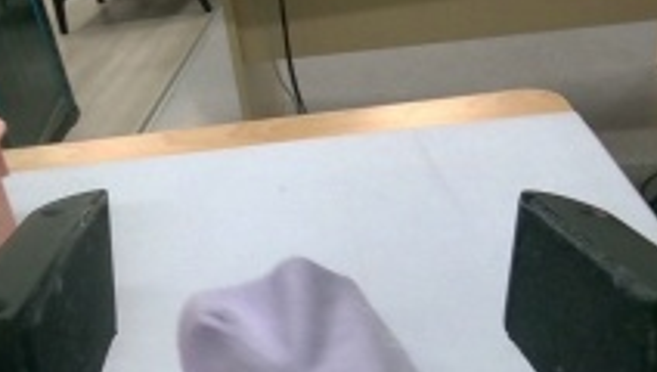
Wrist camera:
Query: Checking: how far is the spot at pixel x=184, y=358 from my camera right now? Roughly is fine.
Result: 0.2 metres
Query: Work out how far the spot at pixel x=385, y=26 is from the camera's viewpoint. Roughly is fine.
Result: 1.6 metres
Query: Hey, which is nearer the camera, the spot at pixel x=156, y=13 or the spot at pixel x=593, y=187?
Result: The spot at pixel x=593, y=187
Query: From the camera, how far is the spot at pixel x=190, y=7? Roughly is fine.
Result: 3.5 metres
